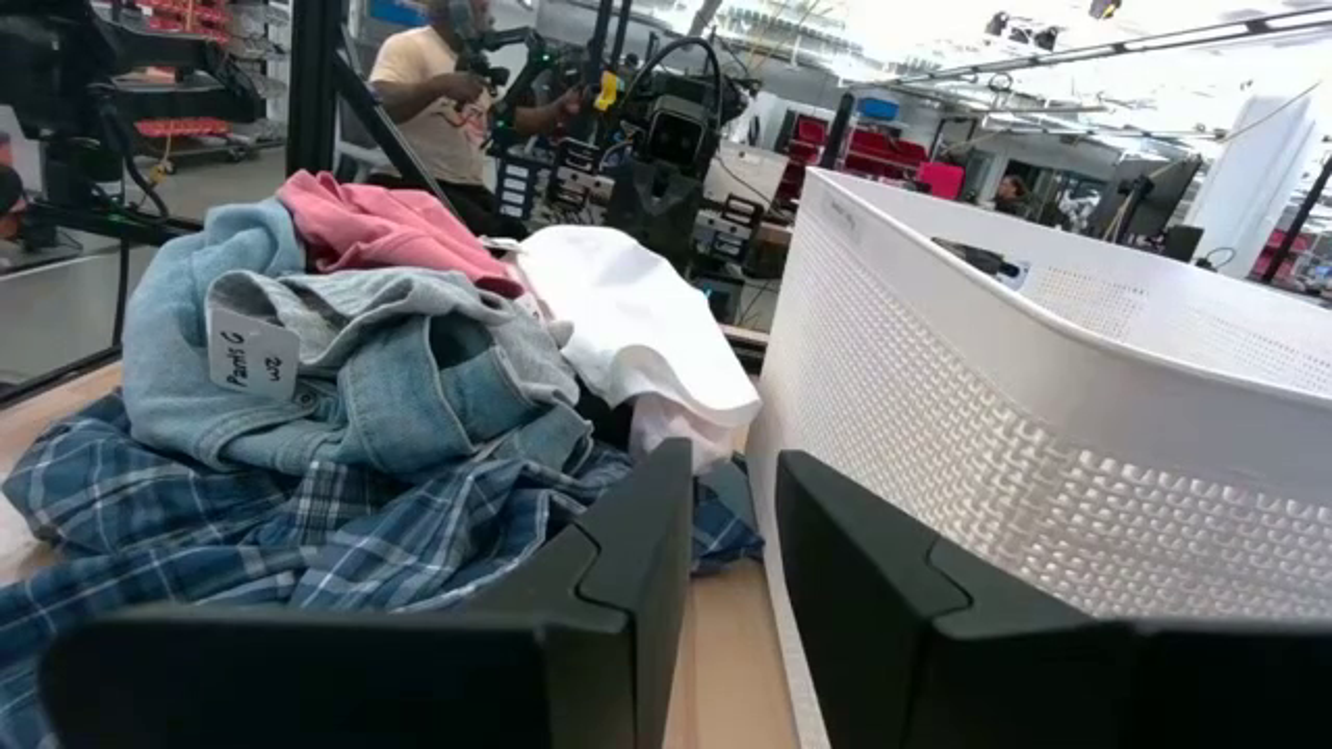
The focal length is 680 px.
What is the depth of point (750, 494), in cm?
45.6
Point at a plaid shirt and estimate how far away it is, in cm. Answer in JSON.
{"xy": [336, 539], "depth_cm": 25.0}
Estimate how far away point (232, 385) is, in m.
0.297
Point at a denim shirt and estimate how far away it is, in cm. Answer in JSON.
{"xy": [438, 385], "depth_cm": 27.2}
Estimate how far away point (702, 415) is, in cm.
35.6
